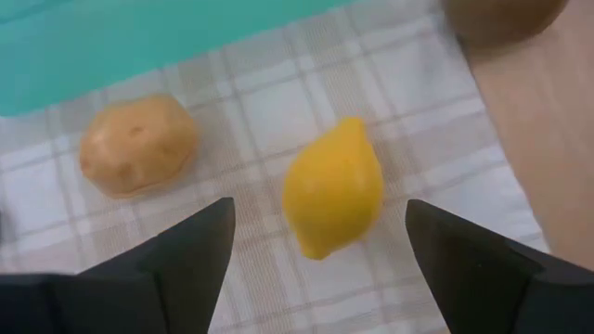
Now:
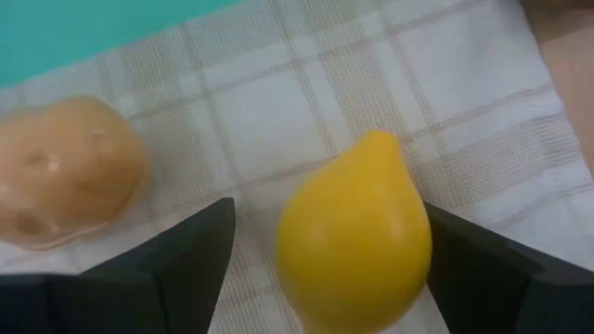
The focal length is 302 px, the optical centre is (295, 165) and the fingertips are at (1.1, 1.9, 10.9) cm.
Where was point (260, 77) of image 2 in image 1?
[274, 83]
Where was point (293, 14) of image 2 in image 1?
[299, 41]
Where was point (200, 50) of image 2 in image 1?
[233, 65]
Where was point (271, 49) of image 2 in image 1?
[282, 65]
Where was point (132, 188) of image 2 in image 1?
[185, 158]
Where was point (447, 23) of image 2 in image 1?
[406, 48]
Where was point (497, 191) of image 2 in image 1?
[440, 163]
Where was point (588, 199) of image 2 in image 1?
[504, 172]
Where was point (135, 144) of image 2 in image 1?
[192, 125]
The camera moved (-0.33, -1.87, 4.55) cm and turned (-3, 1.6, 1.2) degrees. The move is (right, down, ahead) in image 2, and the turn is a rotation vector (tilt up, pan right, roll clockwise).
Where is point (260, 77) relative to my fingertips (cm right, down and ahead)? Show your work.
Match in image 1: (274, 83)
Lens distortion: small
Without the rotation = (274, 83) rotated by (3, -1.6, -1.2) degrees = (263, 66)
Shift in y = 66 - 77 = -11 px
Pixels from centre = 66 - 165 = -99 px
Depth = (focal length * move down - pixels from centre * move ahead) / shift = (302 * (-1.87) - (-99) * 4.55) / (-11) = (-564.74 - (-450.45)) / (-11) = -114.29 / (-11) = 10.4 cm
Right of the camera = (x - centre x) * depth / focal length = (260 - 295) * 10.4 / 302 = -1.2 cm
Down from the camera = (y - centre y) * depth / focal length = (77 - 165) * 10.4 / 302 = -3.0 cm
Offset = (right, down, depth) - fingertips = (-1.2, -3.0, 10.4) - (1.1, 1.9, 10.9) = (-2.3, -4.9, -0.5) cm
If I closed now, would that point be between the fingertips? no
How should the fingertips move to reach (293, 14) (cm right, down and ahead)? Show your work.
Match in image 1: (299, 41)
Lens distortion: small
Without the rotation = (299, 41) rotated by (3, -1.6, -1.2) degrees = (288, 22)
Shift in y = 22 - 14 = 8 px, too small to triangulate
Depth by eye ~ 11.1 cm
Right of the camera = (x - centre x) * depth / focal length = (293 - 295) * 11.1 / 302 = -0.1 cm
Down from the camera = (y - centre y) * depth / focal length = (14 - 165) * 11.1 / 302 = -5.5 cm
Offset = (right, down, depth) - fingertips = (-0.1, -5.5, 11.1) - (1.1, 1.9, 10.9) = (-1.2, -7.4, 0.2) cm
If I closed now, would that point be between the fingertips? no
